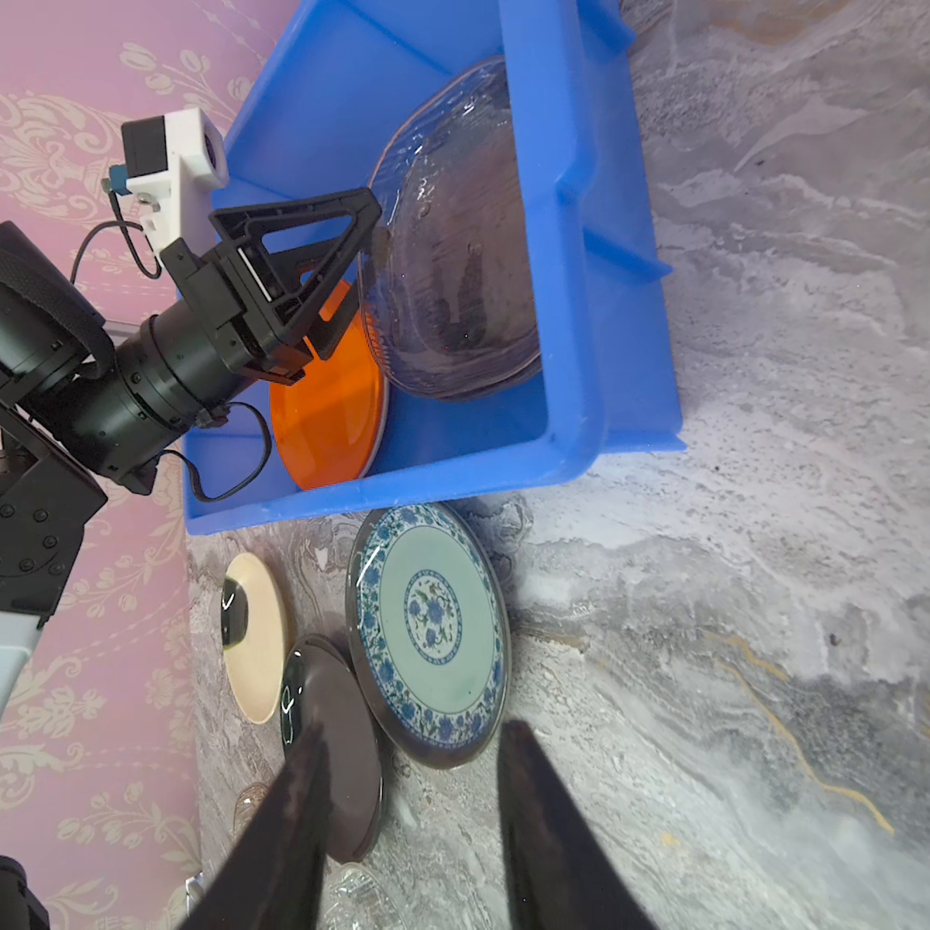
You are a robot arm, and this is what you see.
Input: Please say whether the orange plate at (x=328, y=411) lies to the right of the robot's hand. Answer yes or no.
Output: no
Input: From where this photo was taken, how far away is the orange plate? I need it in m.
Output: 0.401 metres
